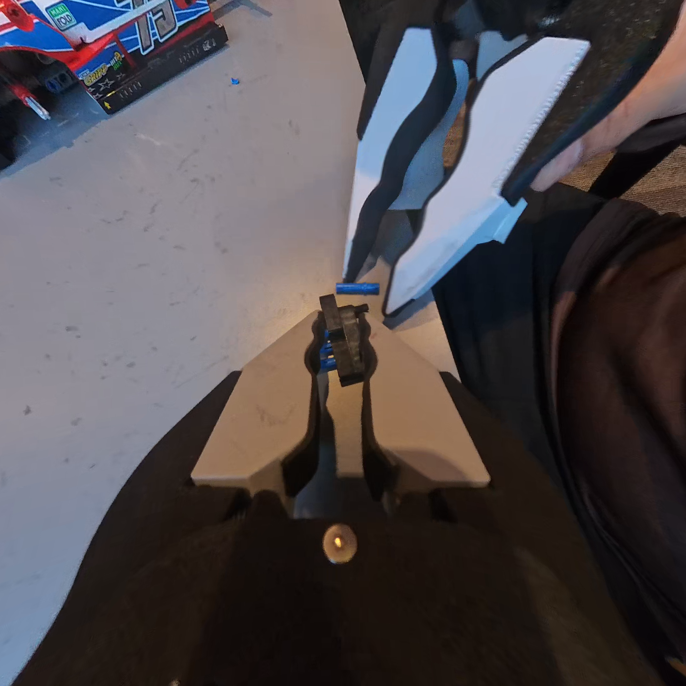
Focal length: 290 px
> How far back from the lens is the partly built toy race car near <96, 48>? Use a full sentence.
The z-distance from the camera to the partly built toy race car near <96, 48> is 163 mm.
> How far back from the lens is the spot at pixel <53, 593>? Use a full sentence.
The z-distance from the camera to the spot at pixel <53, 593> is 122 mm.
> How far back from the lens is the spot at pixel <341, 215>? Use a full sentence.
The z-distance from the camera to the spot at pixel <341, 215> is 172 mm.
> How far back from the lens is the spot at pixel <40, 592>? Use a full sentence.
The z-distance from the camera to the spot at pixel <40, 592> is 122 mm.
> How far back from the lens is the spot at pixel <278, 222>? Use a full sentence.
The z-distance from the camera to the spot at pixel <278, 222> is 169 mm.
